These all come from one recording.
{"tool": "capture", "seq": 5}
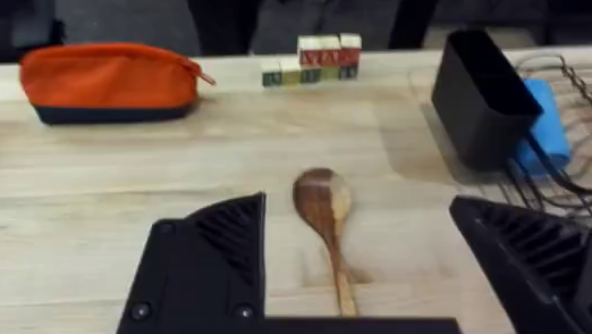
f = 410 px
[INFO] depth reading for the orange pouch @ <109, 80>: 21 in
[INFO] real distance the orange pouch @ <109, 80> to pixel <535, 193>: 22 in
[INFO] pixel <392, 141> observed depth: 23 in
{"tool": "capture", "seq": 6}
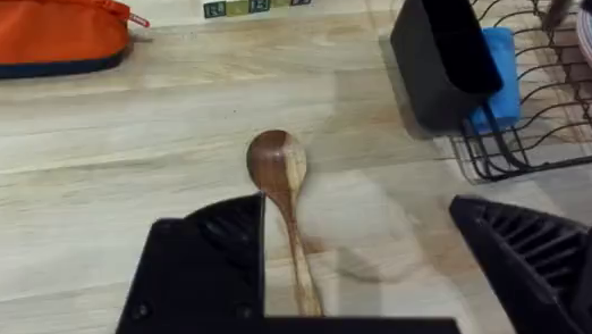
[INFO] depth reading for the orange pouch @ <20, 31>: 17 in
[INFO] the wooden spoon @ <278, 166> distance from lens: 19 in
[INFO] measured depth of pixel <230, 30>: 21 in
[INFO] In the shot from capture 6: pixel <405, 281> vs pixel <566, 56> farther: pixel <566, 56>
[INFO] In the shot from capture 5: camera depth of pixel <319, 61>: 24 in
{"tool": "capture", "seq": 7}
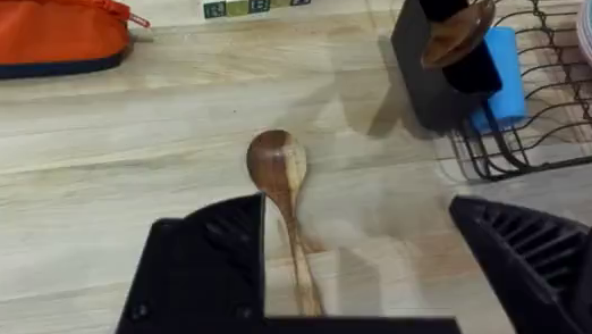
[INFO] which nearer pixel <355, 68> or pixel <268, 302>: pixel <268, 302>
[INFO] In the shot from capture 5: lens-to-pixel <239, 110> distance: 24 in
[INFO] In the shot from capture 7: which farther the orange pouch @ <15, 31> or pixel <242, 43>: pixel <242, 43>
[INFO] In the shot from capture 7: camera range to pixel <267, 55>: 21 in
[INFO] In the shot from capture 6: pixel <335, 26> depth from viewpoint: 23 in
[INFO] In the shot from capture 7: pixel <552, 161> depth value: 22 in
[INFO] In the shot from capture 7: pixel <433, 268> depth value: 19 in
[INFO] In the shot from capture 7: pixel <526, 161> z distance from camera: 21 in
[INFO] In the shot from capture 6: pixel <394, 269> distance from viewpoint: 18 in
